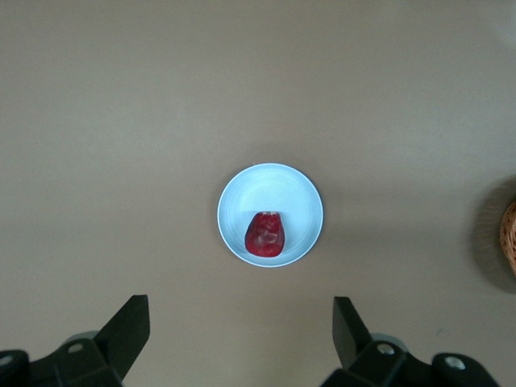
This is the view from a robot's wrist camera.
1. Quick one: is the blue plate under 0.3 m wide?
yes
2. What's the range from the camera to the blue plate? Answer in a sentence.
From the lens, the blue plate is about 0.604 m away.
